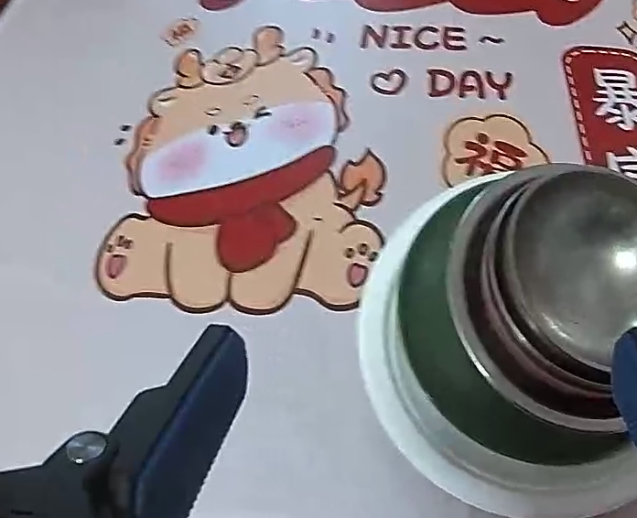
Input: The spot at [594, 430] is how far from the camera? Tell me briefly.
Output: Around 9.3 inches.
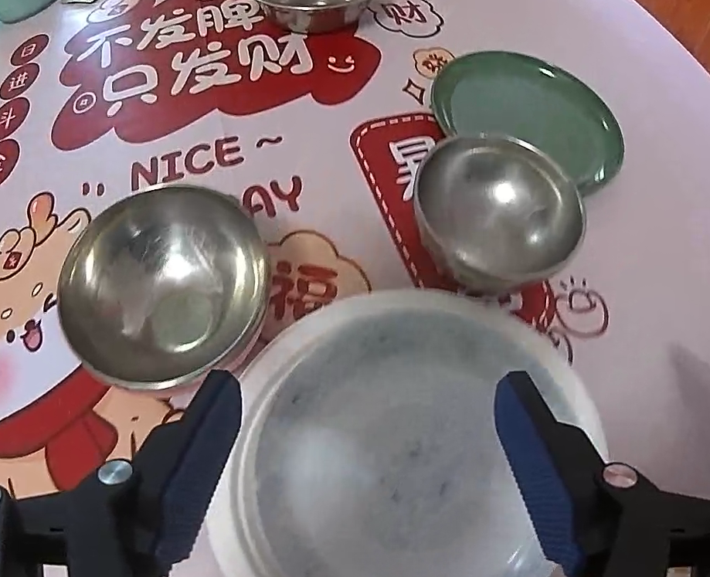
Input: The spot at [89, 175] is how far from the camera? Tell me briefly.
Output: Around 13.5 inches.
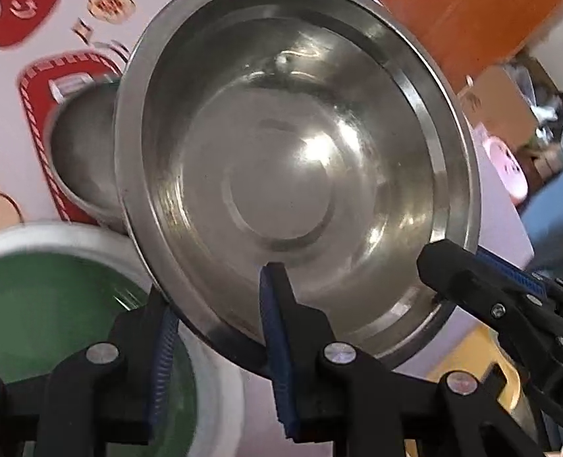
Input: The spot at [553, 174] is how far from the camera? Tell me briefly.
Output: Around 55.6 inches.
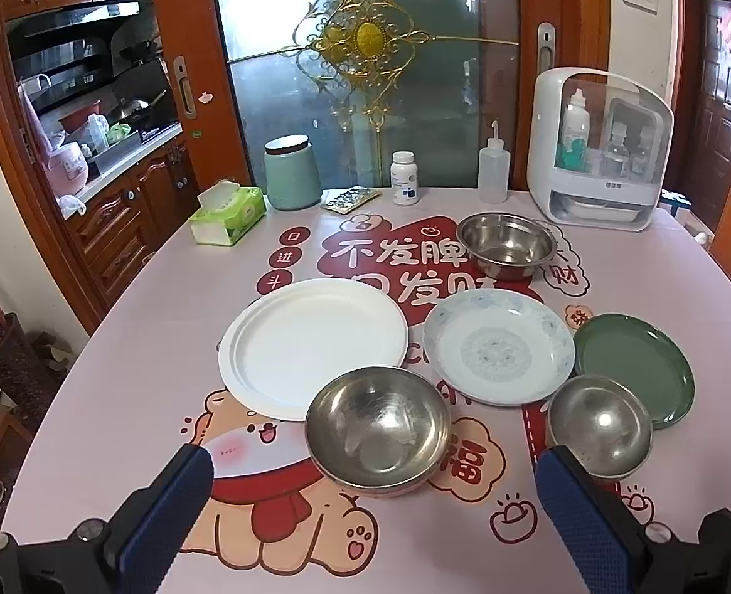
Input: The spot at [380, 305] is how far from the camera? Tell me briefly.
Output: Around 19.4 inches.
